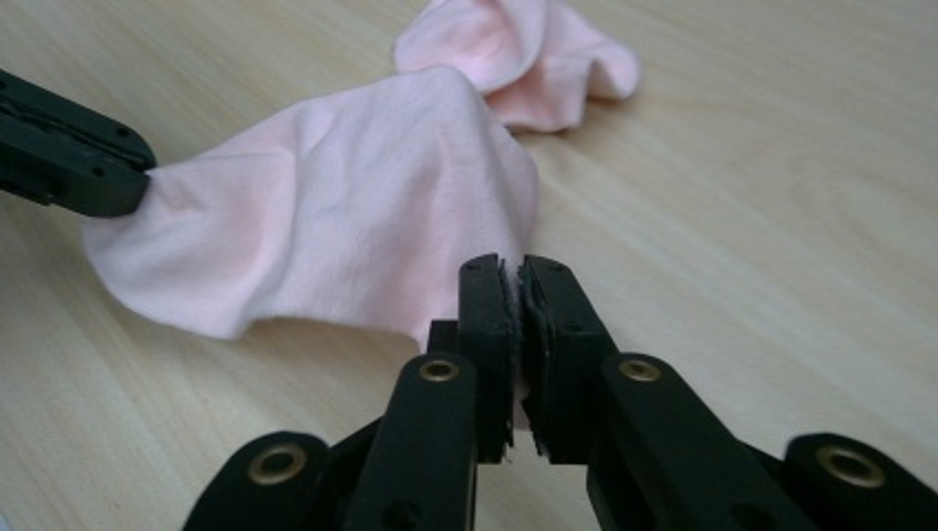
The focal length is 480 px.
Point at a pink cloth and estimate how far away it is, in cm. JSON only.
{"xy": [321, 222], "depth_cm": 10.4}
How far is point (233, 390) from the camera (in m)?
0.151
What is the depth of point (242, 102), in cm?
20.3
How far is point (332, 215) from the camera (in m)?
0.104
